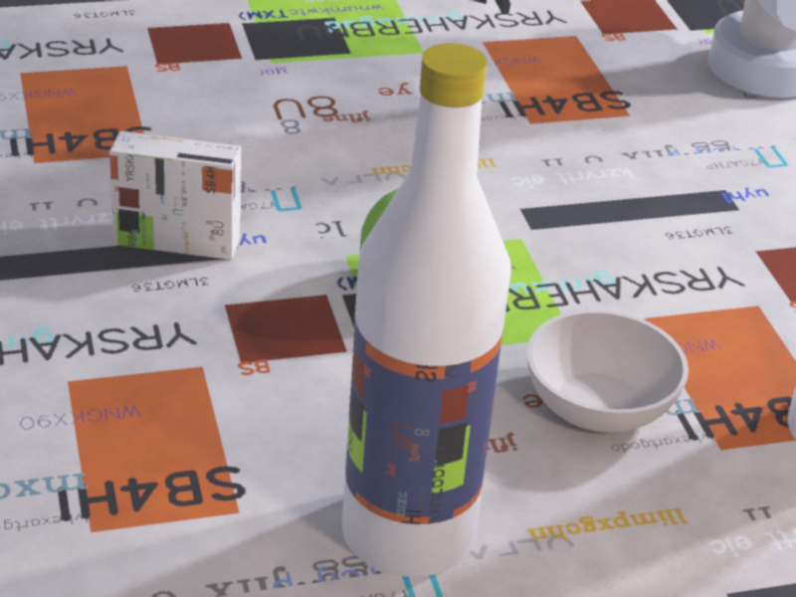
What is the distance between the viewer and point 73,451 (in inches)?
38.97

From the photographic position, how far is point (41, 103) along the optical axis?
1.29m

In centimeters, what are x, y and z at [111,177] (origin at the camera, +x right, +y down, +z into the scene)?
(-18.9, -8.0, 112.0)

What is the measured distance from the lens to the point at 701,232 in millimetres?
1212

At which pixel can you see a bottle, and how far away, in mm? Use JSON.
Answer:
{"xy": [427, 340], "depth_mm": 828}

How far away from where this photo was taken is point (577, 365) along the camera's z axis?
3.514ft

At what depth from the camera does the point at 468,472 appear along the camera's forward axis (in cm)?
89.5

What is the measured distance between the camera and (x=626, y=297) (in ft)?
3.76

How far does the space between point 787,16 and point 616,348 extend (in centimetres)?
39.3

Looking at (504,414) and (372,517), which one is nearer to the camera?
(372,517)

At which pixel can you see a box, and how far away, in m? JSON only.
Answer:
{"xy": [175, 194], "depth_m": 1.122}

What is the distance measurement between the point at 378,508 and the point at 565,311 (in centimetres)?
27.4

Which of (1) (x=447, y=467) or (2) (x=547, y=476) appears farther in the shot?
(2) (x=547, y=476)

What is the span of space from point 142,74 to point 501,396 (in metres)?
0.46

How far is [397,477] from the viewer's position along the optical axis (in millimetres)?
885

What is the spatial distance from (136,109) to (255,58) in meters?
0.12

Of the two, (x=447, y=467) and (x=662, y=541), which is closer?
(x=447, y=467)

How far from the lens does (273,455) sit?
3.275 ft

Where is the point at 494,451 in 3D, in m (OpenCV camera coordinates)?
(0.057, 0.091, 1.014)
